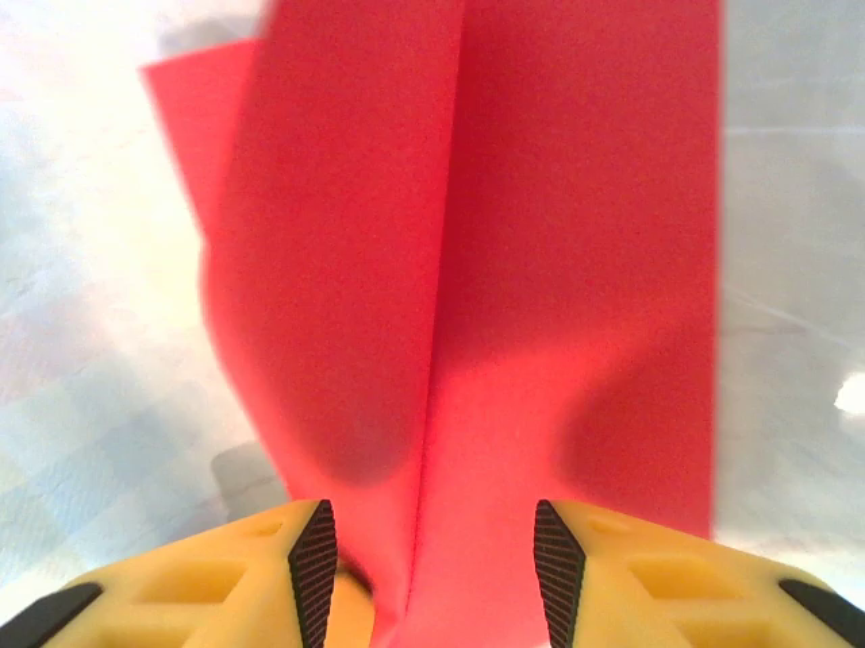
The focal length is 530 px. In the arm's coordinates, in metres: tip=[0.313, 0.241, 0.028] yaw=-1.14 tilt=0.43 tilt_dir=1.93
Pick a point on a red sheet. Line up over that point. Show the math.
Red sheet: pixel (434, 381)
Going straight down, the gripper lands at: (470, 464)
Error right in the picture ≈ -0.008 m
Error up in the picture ≈ 0.018 m
Picture right, in the arm's axes = (cos(yaw), sin(yaw)) = (cos(-1.14), sin(-1.14)) = (0.418, -0.909)
Picture up, in the arm's axes = (-sin(yaw), cos(yaw)) = (0.909, 0.418)
Move = error right × picture right + error up × picture up = -0.008 × (0.418, -0.909) + 0.018 × (0.909, 0.418) = (0.013, 0.015) m
New position = tip + move = (0.313, 0.241) + (0.013, 0.015) = (0.326, 0.256) m
Distance to move = √(0.013² + 0.015²) = 0.01985 m
Lined up to begin with (within 0.02 m)? 0.01985 < 0.02, so yes
